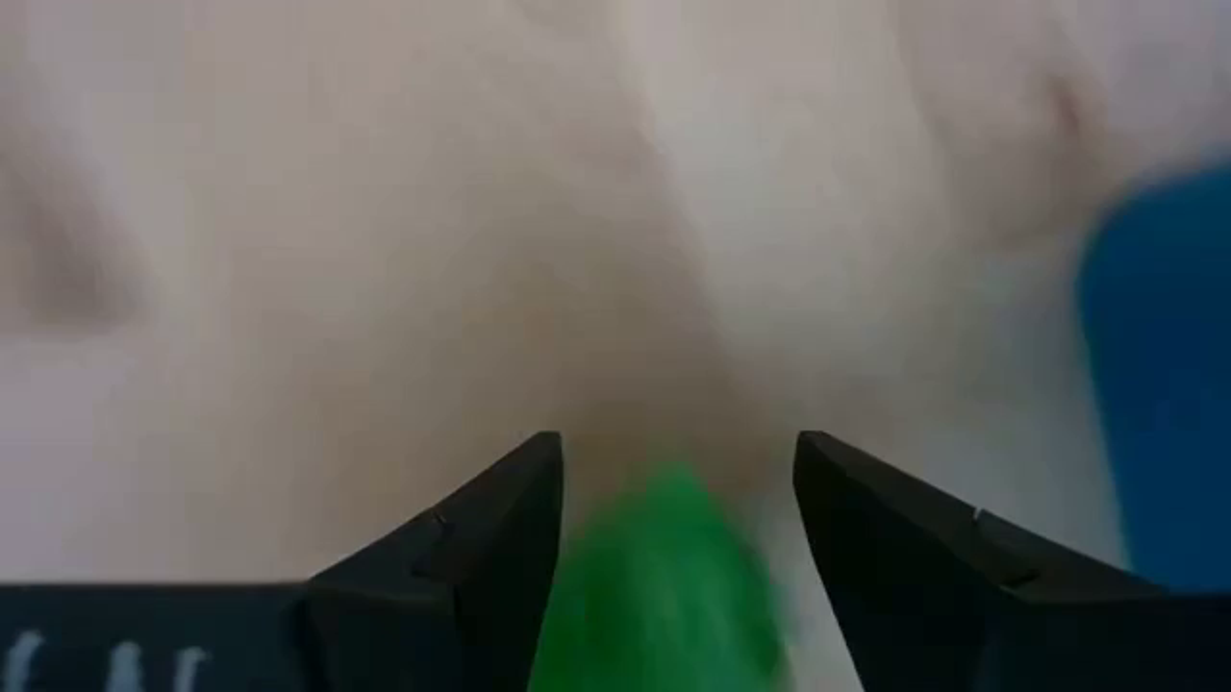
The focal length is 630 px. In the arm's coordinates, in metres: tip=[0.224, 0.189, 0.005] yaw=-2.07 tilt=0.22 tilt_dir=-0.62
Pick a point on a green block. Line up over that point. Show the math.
Green block: at (662, 558)
Where the gripper would land: (672, 440)
Offset right in the picture: about -0.002 m
Offset up in the picture: about -0.022 m
Picture right, in the arm's axes = (cos(yaw), sin(yaw)) = (cos(-2.07), sin(-2.07)) = (-0.479, -0.878)
Picture up, in the arm's axes = (-sin(yaw), cos(yaw)) = (0.878, -0.479)
Move = offset right * picture right + offset up * picture up = -0.002 * (-0.479, -0.878) + (-0.022) * (0.878, -0.479) = (-0.018, 0.012) m
Goal = tip + move = (0.224, 0.189) + (-0.018, 0.012) = (0.206, 0.201) m
Distance to move = sqrt((-0.018)^2 + 0.012^2) = 0.022 m
Lined up already (within 0.02 m)? 0.022 >= 0.02, so no
